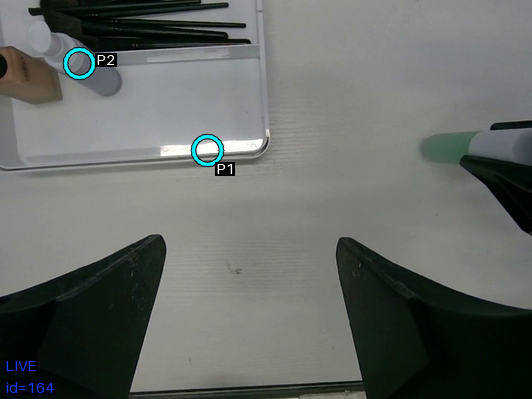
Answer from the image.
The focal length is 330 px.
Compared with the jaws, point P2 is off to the left.
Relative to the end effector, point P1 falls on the left.
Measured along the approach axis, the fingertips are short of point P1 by 18.1 cm.
